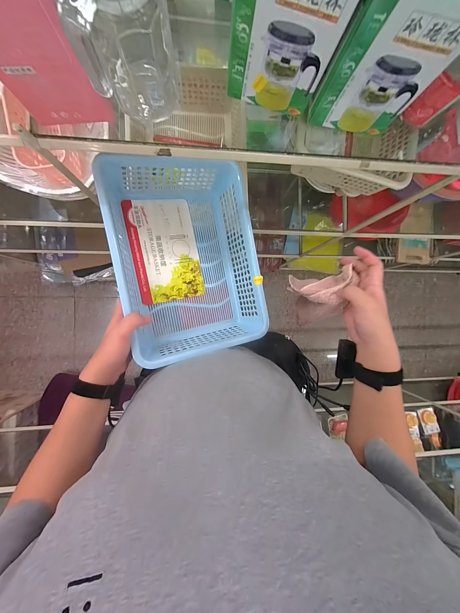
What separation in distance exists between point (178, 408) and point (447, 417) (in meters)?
1.548

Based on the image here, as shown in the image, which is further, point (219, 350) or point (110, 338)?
point (219, 350)

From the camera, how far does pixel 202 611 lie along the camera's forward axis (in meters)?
0.126

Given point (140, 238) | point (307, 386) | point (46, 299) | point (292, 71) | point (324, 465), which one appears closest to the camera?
point (324, 465)

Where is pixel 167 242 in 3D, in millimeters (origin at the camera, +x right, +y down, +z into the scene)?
(-131, -134, 471)

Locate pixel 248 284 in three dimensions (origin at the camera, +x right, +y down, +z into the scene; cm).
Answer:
(3.9, -4.7, 47.9)

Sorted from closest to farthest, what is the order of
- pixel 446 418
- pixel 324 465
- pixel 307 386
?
pixel 324 465
pixel 307 386
pixel 446 418

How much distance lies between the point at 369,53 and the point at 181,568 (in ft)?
1.663

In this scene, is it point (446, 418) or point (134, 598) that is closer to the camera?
point (134, 598)

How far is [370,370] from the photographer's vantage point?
1.158ft

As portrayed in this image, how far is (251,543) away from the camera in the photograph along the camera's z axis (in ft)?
0.497

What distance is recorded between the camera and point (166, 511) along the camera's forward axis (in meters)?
0.169

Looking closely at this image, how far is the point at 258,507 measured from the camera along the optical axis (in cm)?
17.0

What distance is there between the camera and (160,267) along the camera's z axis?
464mm

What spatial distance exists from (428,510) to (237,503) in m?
0.208

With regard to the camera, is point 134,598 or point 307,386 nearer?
point 134,598

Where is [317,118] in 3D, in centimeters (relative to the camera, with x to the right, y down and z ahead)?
(13.5, -29.0, 34.8)

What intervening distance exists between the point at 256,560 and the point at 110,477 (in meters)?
0.133

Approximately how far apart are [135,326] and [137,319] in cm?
1.1

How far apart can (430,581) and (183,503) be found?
0.168 metres

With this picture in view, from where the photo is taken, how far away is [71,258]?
130.2 cm

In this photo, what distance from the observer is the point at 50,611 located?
0.129m

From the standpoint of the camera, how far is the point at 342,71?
27.7cm
